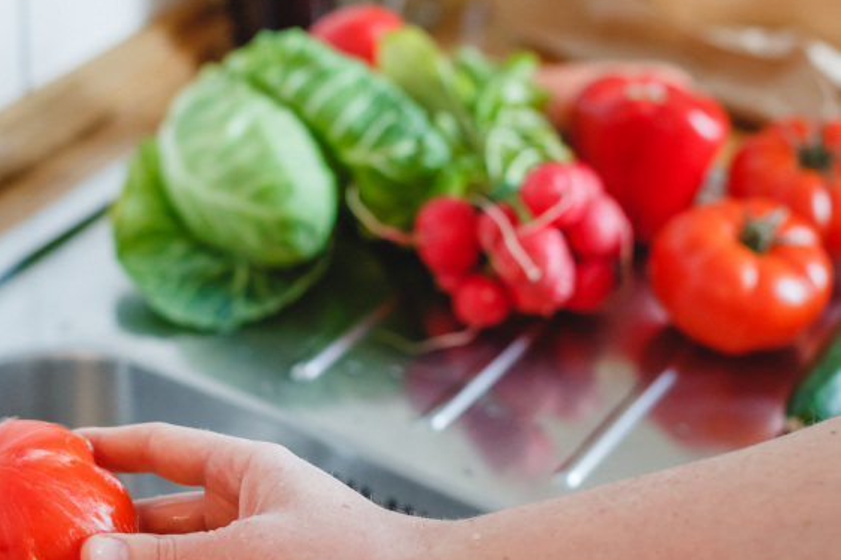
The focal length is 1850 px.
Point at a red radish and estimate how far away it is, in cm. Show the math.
Location: (535, 269)
Edges: (519, 229), (553, 311)
Size in the image = √((553 − 519)² + (311 − 229)²) = 89 px
True size ≈ 4.1 cm
Distance = focal length × true size ÷ size in the image = 1850 × 4.1 ÷ 89 = 85.2 cm
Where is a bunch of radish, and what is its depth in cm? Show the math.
Location: (528, 247)
Edges: (424, 263), (631, 229)
Size in the image = √((631 − 424)² + (263 − 229)²) = 210 px
True size ≈ 9.7 cm
Distance = focal length × true size ÷ size in the image = 1850 × 9.7 ÷ 210 = 85.5 cm
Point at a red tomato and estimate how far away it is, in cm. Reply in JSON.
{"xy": [3, 548], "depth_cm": 62.4}
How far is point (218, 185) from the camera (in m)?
0.85
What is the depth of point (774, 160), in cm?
91.7
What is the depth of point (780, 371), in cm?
87.2
